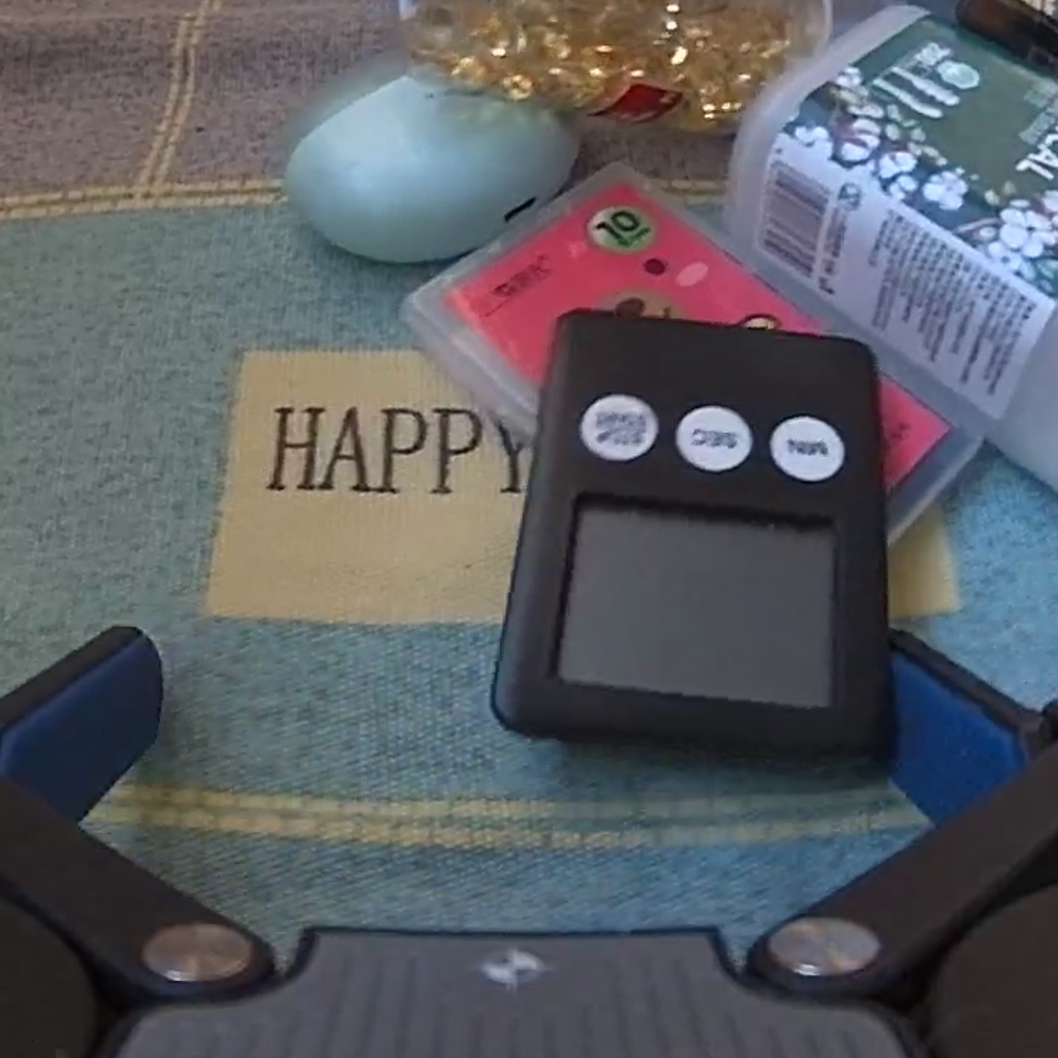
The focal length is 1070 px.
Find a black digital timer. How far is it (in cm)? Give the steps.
Position in the image: (703, 526)
Endpoints: (521, 521), (883, 543)
Apparent size = sqrt((883 - 521)**2 + (543 - 521)**2) = 363 px
Real size ~ 5.0 cm
Depth = focal length * real size / apparent size = 1070 * 5.0 / 363 = 14.7 cm
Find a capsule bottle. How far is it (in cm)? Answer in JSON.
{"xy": [607, 16], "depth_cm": 17.7}
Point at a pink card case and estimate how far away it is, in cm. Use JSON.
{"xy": [594, 267], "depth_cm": 18.5}
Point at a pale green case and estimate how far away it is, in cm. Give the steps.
Position in the image: (430, 166)
Endpoints: (298, 125), (527, 211)
Apparent size = sqrt((527 - 298)**2 + (211 - 125)**2) = 245 px
Real size ~ 4.6 cm
Depth = focal length * real size / apparent size = 1070 * 4.6 / 245 = 20.1 cm
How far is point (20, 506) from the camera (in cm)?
16.9
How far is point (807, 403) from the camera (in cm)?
15.2
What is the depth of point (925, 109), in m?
0.166
